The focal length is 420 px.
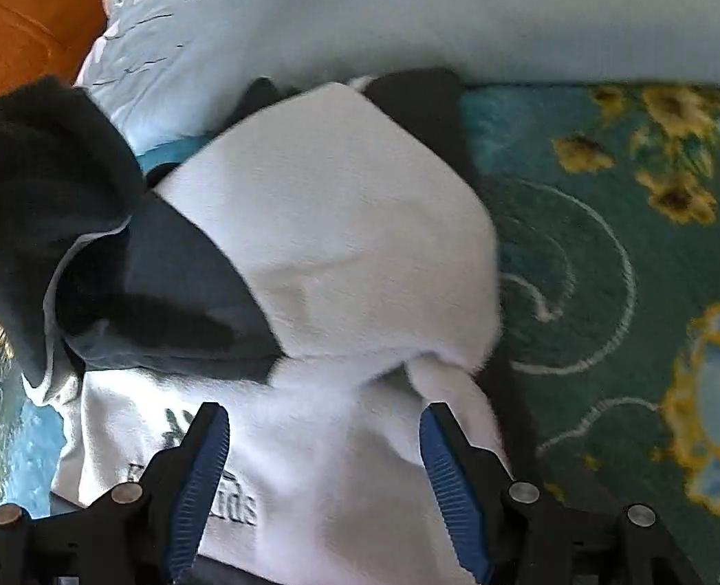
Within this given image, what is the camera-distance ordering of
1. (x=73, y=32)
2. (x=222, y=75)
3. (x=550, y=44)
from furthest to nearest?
(x=73, y=32) → (x=222, y=75) → (x=550, y=44)

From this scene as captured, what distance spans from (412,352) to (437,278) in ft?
0.096

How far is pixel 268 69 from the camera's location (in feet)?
1.005

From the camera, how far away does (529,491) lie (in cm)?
7.5

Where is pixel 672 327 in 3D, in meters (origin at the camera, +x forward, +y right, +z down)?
(0.144, 0.134, 0.014)

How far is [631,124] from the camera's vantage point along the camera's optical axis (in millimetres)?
178

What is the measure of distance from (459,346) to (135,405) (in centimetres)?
20.6

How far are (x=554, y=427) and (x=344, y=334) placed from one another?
96mm

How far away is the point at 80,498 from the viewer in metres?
0.228

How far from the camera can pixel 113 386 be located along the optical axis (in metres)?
0.245

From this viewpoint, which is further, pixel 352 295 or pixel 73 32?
pixel 73 32

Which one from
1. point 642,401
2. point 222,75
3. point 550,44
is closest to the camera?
point 642,401

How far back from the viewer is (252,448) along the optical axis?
19.1 centimetres

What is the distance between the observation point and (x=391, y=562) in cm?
14.3

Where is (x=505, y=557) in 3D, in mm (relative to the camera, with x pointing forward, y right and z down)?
(62, 27, 47)

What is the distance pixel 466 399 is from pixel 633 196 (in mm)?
128

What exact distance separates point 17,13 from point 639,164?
125.8 centimetres

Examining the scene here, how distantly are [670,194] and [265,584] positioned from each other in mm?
268

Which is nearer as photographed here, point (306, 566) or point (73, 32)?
point (306, 566)

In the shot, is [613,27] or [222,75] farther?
[222,75]

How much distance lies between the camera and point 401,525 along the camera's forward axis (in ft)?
0.490

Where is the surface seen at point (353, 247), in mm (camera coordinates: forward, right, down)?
(168, -2, -18)

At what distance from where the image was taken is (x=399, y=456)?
160 millimetres
